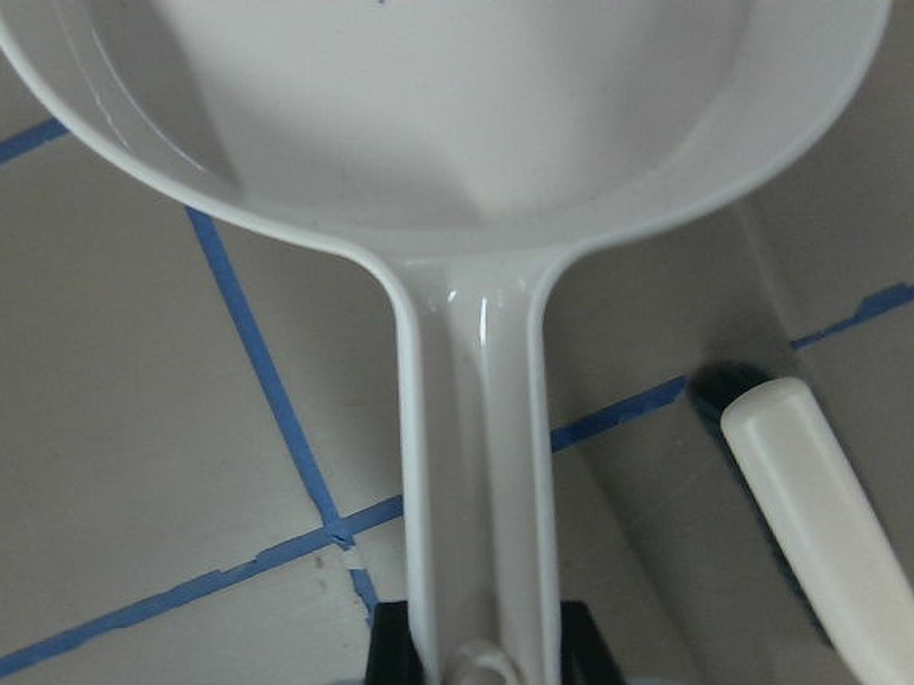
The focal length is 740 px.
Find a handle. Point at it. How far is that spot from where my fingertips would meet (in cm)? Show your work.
Where the fingertips would meet: at (481, 647), depth ≈ 16.0 cm
Handle: at (481, 563), depth ≈ 14.5 cm
Forward = object depth - fingertip depth = 14.5 - 16.0 = -1.5 cm
Right of the fingertips ≈ -0.1 cm
Down from the fingertips ≈ -2.2 cm
Straight-line distance = √(forward² + right² + down²) = √((-1.5)² + (-0.1)² + (-2.2)²) = 2.7 cm
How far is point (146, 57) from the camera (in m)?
0.194
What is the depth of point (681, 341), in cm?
33.9
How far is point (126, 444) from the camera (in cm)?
35.0
